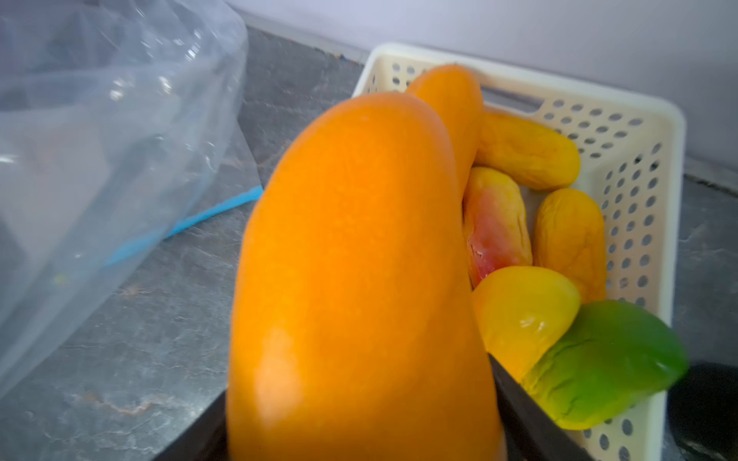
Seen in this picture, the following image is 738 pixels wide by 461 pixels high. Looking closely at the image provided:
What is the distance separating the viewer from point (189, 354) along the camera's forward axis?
26.7 centimetres

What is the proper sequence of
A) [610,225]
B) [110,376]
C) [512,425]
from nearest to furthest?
[512,425]
[610,225]
[110,376]

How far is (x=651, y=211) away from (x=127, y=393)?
49.4 centimetres

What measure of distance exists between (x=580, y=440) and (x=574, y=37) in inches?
11.70

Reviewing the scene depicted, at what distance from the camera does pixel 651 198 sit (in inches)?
7.82

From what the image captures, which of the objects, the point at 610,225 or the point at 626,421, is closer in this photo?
the point at 626,421

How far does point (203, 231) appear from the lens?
0.986 feet

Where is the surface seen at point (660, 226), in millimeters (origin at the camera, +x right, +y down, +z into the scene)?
(205, 1, 181)

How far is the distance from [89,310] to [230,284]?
16.8 cm

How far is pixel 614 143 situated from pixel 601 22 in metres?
0.10

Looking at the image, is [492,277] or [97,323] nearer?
[492,277]

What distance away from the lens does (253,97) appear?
345 millimetres

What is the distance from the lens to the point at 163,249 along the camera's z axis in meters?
0.30

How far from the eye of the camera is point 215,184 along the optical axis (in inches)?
12.38

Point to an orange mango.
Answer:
(351, 259)

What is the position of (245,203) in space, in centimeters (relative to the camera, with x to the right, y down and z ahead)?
(-14.6, -2.4, 30.4)

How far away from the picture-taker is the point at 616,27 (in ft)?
0.69

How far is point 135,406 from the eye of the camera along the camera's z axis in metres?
0.26
